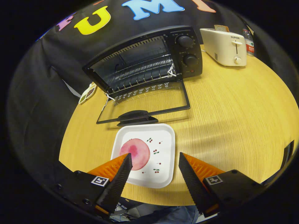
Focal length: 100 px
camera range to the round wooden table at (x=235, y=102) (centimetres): 17
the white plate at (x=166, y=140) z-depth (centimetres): 19
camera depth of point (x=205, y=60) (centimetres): 29
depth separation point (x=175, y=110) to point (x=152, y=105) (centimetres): 9
